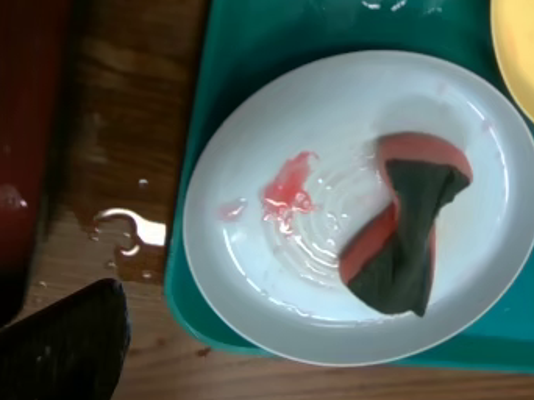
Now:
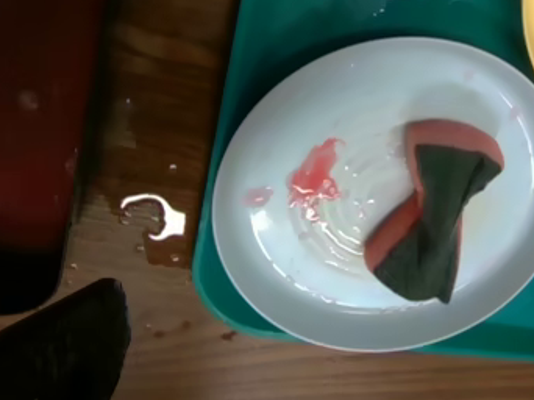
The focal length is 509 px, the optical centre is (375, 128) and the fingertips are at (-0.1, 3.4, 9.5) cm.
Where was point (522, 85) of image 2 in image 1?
[493, 97]
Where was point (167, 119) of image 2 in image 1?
[137, 133]
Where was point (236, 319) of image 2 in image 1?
[210, 335]
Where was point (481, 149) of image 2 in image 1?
[451, 162]
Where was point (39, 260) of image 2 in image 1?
[2, 280]
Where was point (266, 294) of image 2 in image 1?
[240, 309]
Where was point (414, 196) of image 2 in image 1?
[389, 209]
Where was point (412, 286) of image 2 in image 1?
[387, 299]
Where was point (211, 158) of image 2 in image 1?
[182, 172]
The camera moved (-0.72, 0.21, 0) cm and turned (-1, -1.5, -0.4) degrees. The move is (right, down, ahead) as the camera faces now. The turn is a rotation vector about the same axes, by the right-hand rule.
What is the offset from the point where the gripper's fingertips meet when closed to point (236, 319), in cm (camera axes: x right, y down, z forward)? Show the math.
Match in image 1: (210, 335)
Lens distortion: small, but there's too little parallax to triangulate reliably
Depth by eye ≈ 28.2 cm
Right of the camera ≈ -7.8 cm
Down from the camera ≈ 10.7 cm
Offset = (right, down, depth) - fingertips = (-7.8, 10.7, 28.2) - (-0.1, 3.4, 9.5) = (-7.7, 7.3, 18.7) cm
Between the fingers? no
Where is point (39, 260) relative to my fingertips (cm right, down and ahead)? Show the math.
Match in image 1: (2, 280)
Lens distortion: small, but there's too little parallax to triangulate reliably
Depth by eye ≈ 25.4 cm
Right of the camera ≈ -17.0 cm
Down from the camera ≈ 6.7 cm
Offset = (right, down, depth) - fingertips = (-17.0, 6.7, 25.4) - (-0.1, 3.4, 9.5) = (-16.9, 3.3, 15.9) cm
Between the fingers? no
